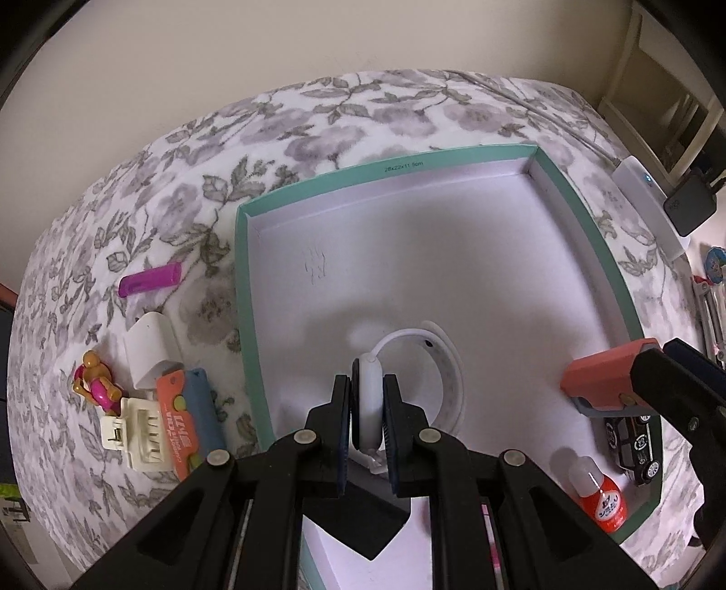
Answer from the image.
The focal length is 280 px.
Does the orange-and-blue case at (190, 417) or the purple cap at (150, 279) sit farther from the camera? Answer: The purple cap.
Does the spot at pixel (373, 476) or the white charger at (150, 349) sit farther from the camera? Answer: The white charger at (150, 349).
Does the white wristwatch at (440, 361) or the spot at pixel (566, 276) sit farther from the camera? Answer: The spot at pixel (566, 276).
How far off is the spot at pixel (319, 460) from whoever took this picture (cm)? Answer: 7.3 cm.
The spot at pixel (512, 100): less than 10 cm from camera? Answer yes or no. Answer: No.
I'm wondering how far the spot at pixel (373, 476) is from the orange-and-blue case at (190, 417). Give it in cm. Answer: 10.9 cm.
